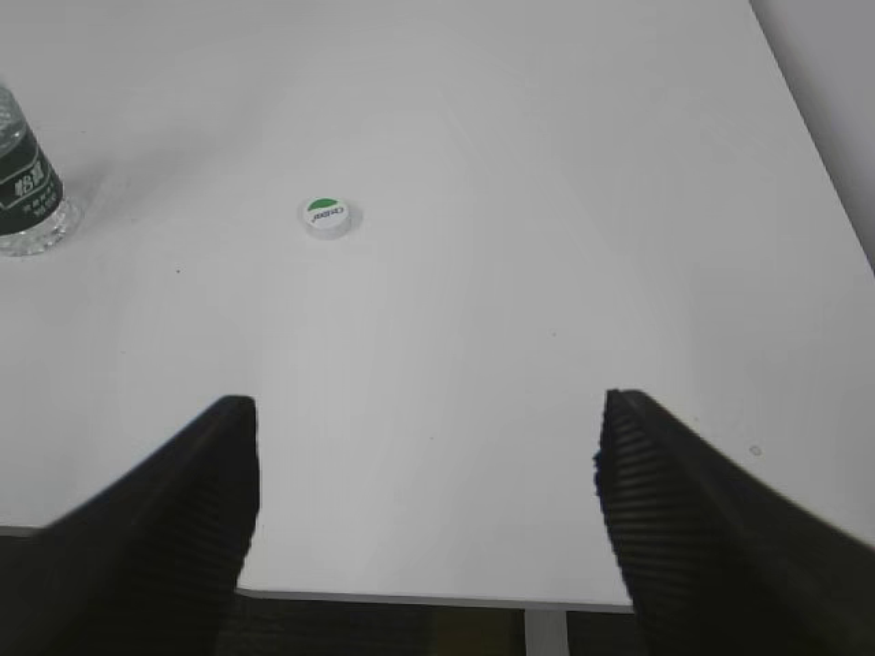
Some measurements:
Prompt: What lateral correction lines the TCP up with the bottle at (37, 215)?
Response: 9.4 in left

Prompt: Quick sanity check: is the white cap at (326, 217) closer than 7 in to the end effector tips?
Response: no

Prompt: The bottle at (37, 215): still ahead of the fingertips after they advance 20 in in the direction they face?
Response: no

